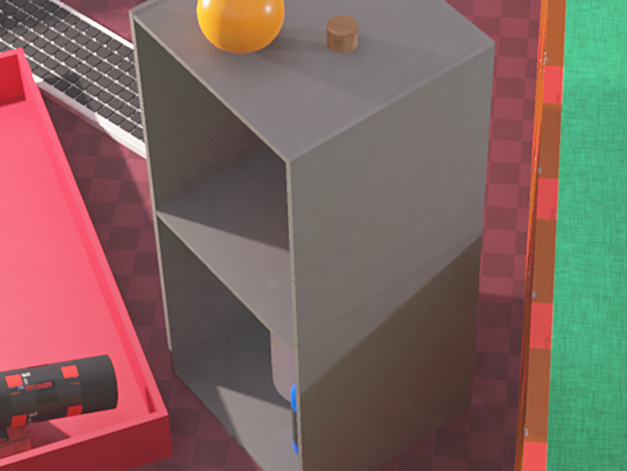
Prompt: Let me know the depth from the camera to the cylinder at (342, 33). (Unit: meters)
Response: approximately 1.79 m

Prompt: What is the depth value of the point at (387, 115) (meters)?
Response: approximately 1.76 m

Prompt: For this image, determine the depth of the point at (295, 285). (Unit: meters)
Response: approximately 1.84 m

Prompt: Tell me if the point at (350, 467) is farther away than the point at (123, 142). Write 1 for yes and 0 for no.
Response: 0

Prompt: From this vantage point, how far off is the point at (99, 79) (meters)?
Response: approximately 2.53 m

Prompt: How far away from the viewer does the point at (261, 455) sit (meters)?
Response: approximately 2.16 m

